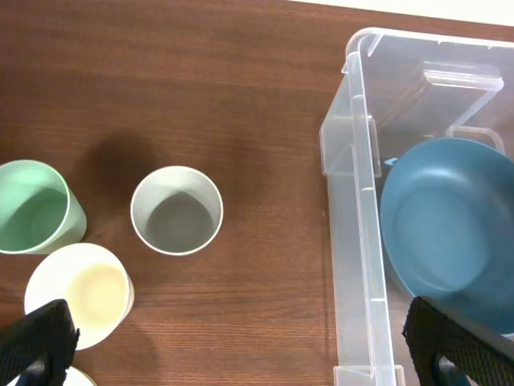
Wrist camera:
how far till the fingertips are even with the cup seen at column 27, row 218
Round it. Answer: 23 centimeters in the pointing direction.
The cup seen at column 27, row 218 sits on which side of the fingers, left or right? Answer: Should be left.
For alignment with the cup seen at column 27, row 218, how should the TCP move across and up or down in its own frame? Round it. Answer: The gripper should go 22 centimeters left and 10 centimeters down.
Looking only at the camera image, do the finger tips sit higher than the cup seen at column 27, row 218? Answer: No.
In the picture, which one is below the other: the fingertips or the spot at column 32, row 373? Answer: In the picture, the spot at column 32, row 373 is below the fingertips.
